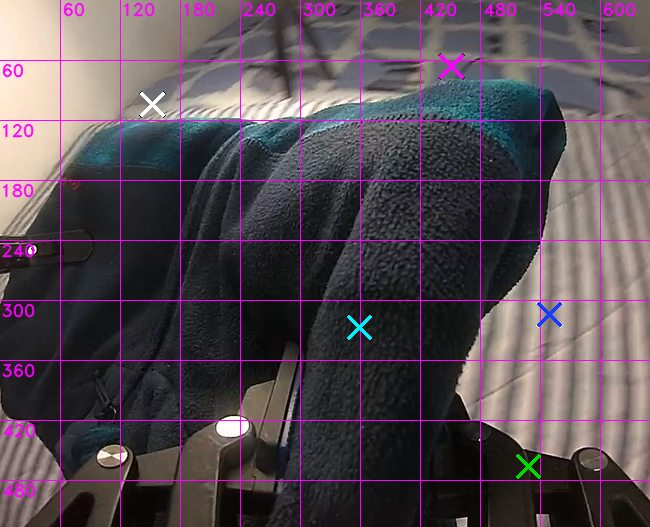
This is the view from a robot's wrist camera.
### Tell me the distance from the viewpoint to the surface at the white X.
Estimated at 66.3 cm.

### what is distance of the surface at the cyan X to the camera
The surface at the cyan X sits about 7.4 cm away.

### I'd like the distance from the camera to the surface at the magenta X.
The depth is 52.3 cm.

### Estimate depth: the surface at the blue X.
26.0 cm from the camera.

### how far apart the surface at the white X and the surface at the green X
Close to 77.9 cm.

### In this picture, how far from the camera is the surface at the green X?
It's roughly 6.8 cm from the lens.

